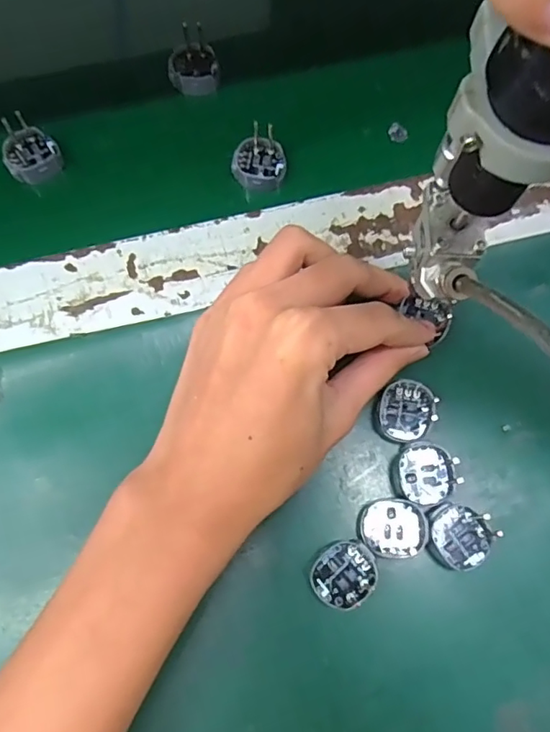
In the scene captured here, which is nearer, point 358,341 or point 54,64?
point 358,341

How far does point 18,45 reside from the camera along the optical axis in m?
1.024

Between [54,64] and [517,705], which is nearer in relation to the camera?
[517,705]

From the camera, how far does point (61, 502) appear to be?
249 millimetres

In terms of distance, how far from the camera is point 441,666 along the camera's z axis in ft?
0.765

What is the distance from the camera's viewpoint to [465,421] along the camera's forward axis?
258 millimetres

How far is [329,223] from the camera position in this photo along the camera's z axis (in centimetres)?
28.8

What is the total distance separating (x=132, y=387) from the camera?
0.267 m

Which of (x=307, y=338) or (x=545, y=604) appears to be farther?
(x=545, y=604)

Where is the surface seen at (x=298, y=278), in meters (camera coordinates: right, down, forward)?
(0.009, -0.035, 0.220)

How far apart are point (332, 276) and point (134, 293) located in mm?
107

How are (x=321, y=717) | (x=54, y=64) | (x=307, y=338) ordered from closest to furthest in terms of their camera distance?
1. (x=307, y=338)
2. (x=321, y=717)
3. (x=54, y=64)

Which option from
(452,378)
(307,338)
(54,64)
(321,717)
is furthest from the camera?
(54,64)

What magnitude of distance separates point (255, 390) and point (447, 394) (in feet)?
0.357

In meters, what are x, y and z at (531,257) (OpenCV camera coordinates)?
(0.133, -0.056, 0.284)

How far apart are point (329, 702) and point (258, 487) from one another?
3.93 inches

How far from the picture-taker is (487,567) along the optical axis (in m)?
0.244

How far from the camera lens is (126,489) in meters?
0.218

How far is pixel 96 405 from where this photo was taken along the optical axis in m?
0.263

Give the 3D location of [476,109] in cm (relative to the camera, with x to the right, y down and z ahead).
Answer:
(5.1, -6.5, 13.9)

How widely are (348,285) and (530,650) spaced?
0.570ft

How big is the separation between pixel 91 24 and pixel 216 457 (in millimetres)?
1097

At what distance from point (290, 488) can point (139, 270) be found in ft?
0.451
